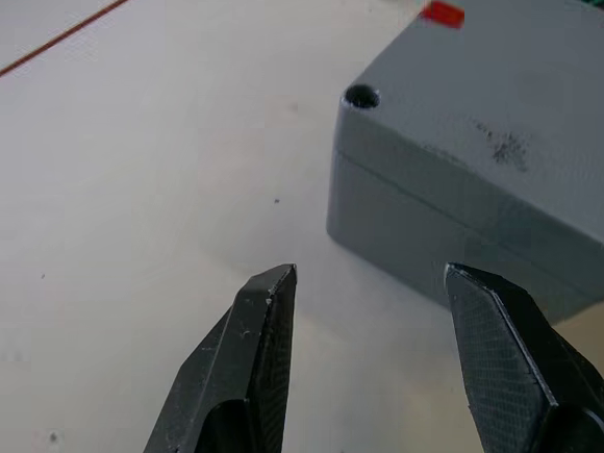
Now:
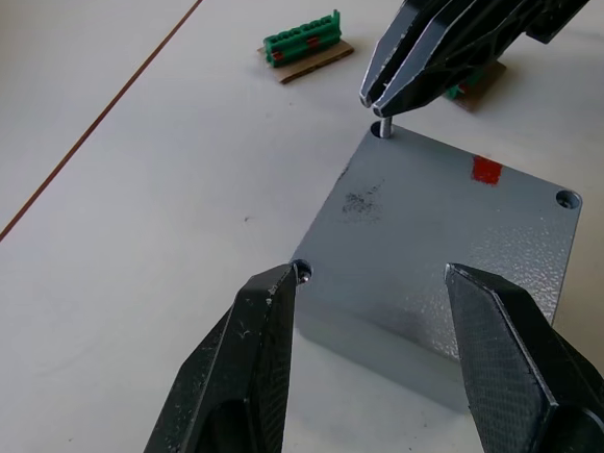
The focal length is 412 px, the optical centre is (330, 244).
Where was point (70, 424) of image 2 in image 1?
[38, 269]
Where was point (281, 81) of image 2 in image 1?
out of view
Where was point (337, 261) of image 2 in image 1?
[422, 101]
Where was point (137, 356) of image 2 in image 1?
[137, 216]
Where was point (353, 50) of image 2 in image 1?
out of view
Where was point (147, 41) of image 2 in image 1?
out of view
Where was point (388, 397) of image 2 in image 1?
[431, 329]
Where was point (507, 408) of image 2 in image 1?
on the gripper
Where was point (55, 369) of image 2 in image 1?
[40, 208]
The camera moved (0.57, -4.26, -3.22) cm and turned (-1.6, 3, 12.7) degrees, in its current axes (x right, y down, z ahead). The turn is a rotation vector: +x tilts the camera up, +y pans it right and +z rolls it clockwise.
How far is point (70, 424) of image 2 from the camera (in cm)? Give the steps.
In image 1: (38, 269)
Lens distortion: small
Corrected for the turn = (38, 269) rotated by (1.6, -3, -12.7) degrees = (18, 327)
Parallax in y = 327 - 424 = -97 px
Pixels from centre = 327 - 244 = 83 px
Depth = (focal length * move down - pixels from centre * move ahead) / parallax = (412 * (-4.26) - 83 * (-3.22)) / (-97) = (-1755.12 - (-267.26)) / (-97) = -1487.86 / (-97) = 15.3 cm
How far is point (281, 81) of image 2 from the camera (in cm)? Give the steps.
In image 1: out of view, so can't triangulate
Depth by eye ≈ 23.0 cm
